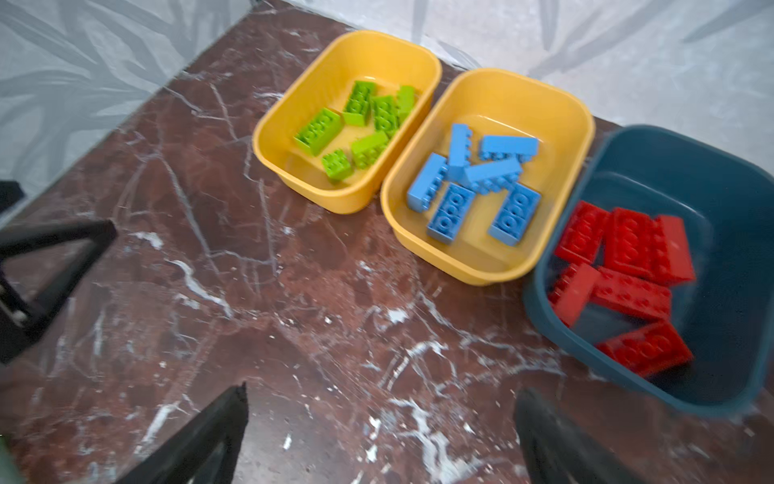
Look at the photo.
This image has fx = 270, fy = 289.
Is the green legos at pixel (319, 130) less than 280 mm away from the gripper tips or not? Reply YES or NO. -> NO.
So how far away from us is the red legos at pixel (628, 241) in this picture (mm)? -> I'd estimate 291 mm.
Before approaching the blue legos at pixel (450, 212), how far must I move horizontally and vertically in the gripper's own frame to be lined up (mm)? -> Move the gripper 91 mm right and 27 mm down.
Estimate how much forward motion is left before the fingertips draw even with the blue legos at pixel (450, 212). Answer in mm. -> 243 mm or so.
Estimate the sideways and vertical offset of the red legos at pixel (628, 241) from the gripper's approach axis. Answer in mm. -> The sideways and vertical offset from the gripper's axis to the red legos at pixel (628, 241) is 272 mm right and 41 mm down.
